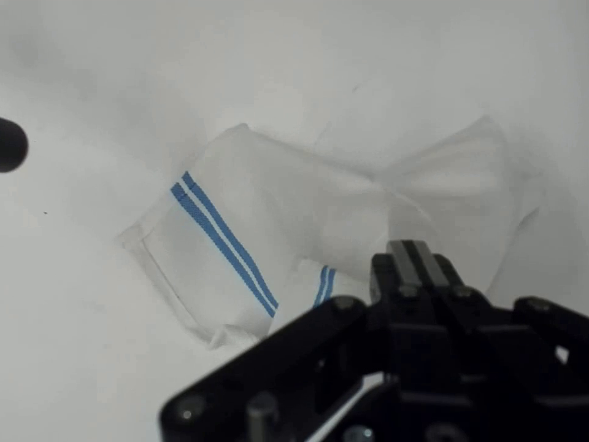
In camera coordinates, pixel (18, 396) has a depth of 40.9 centimetres.
Out of pixel (548, 260) and pixel (51, 251), the one further from the camera is pixel (51, 251).
Between pixel (236, 166) and pixel (469, 305), the one lying at greater depth is pixel (236, 166).
